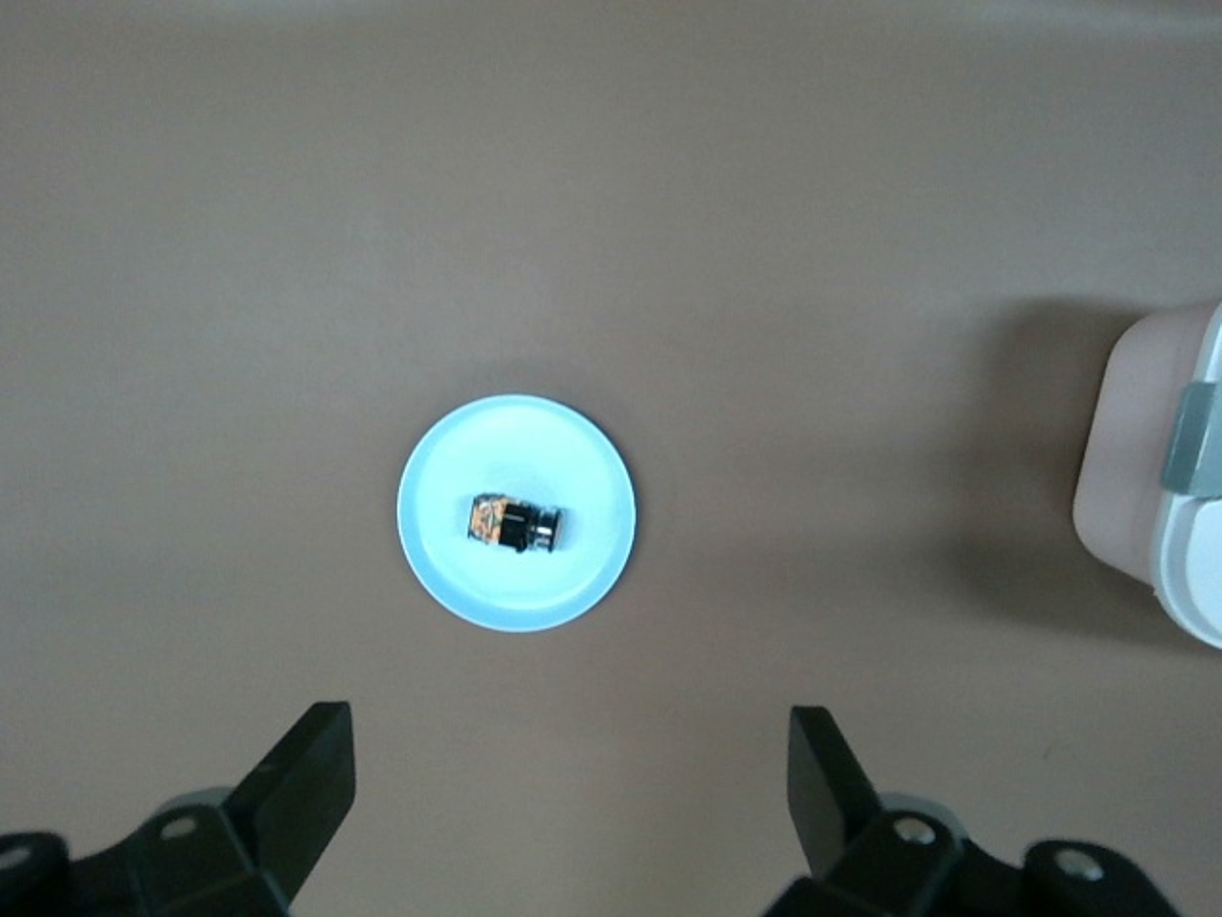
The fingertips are 42.6 cm off the tabletop.
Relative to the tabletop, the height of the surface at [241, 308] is 0.0 cm.
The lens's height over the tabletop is 58.1 cm.
